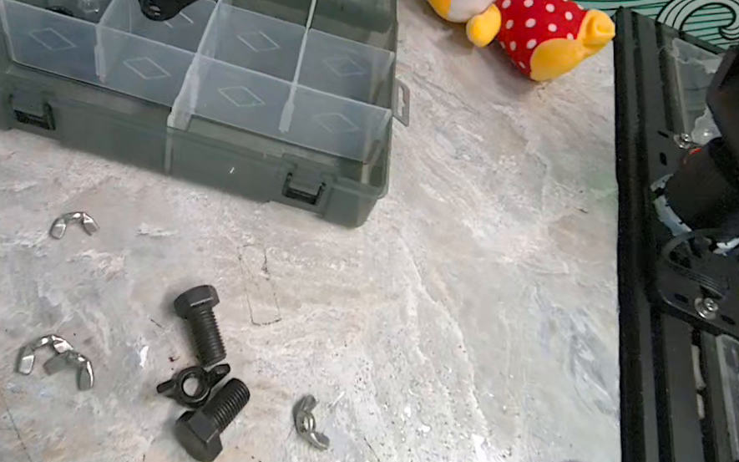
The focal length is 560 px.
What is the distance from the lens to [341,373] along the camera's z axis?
0.354 metres

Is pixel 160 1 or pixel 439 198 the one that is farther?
pixel 439 198

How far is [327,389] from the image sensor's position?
1.135ft

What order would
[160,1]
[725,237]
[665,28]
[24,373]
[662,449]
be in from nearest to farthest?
[24,373] → [160,1] → [662,449] → [725,237] → [665,28]

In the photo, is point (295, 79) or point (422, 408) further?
point (295, 79)

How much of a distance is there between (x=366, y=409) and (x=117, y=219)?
0.633ft

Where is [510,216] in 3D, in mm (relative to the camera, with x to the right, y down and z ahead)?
(106, -13, 468)

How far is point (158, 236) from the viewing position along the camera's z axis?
35.8 centimetres

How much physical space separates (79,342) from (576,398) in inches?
12.20

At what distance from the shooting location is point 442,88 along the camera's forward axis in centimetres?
52.9

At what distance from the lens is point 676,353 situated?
444 mm

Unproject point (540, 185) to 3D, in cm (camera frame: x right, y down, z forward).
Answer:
(13.8, -3.9, 49.9)

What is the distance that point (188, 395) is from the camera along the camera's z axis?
12.43 inches

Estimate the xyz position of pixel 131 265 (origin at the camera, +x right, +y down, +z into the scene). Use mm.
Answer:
(-152, 20, 343)

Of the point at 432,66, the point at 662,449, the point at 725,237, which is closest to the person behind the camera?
the point at 662,449

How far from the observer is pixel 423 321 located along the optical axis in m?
0.391

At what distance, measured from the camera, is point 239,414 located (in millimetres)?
321

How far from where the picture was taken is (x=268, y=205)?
1.310 ft

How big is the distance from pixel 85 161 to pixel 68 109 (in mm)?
38

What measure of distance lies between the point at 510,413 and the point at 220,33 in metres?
0.326

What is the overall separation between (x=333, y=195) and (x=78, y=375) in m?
0.186

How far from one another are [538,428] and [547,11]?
349 millimetres

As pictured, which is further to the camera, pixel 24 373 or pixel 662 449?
pixel 662 449
